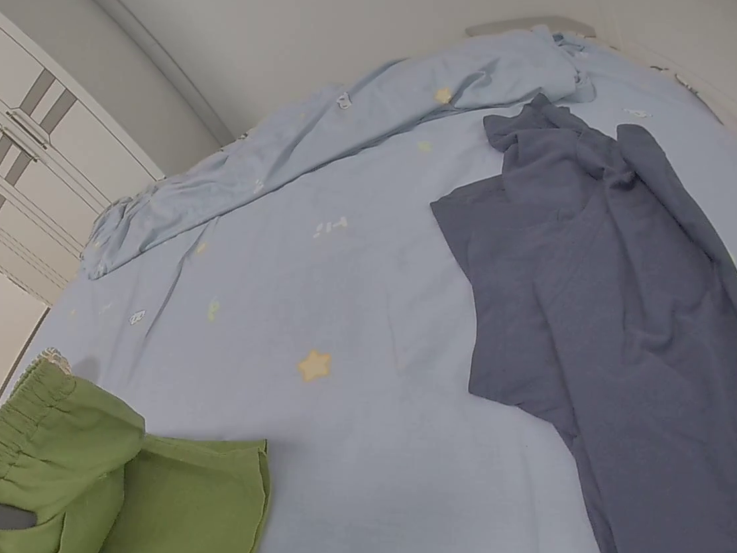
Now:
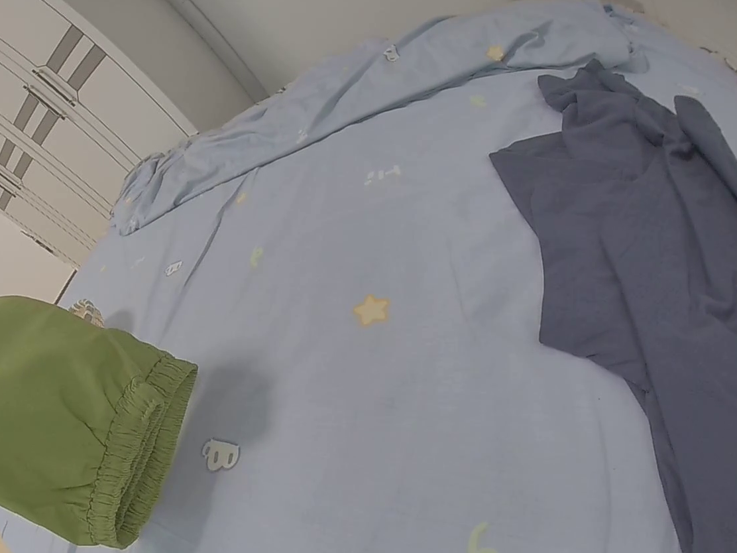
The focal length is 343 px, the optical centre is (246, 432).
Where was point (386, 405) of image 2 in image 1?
[326, 459]
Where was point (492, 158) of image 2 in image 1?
[433, 206]
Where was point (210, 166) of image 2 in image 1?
[173, 214]
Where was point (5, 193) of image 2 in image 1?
out of view
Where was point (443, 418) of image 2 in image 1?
[377, 470]
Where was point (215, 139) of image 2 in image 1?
[179, 187]
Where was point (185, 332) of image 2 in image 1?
[146, 383]
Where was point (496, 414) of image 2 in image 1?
[427, 465]
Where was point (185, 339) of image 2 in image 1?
[146, 390]
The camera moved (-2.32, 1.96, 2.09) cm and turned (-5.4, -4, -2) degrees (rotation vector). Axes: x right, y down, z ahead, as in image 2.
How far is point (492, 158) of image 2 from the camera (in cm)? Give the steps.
Match in image 1: (433, 206)
Lens distortion: too large to triangulate
Estimated depth ~ 26.7 cm
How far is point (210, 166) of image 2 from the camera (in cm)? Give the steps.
Match in image 1: (173, 214)
Lens distortion: too large to triangulate
Estimated depth ~ 70.7 cm
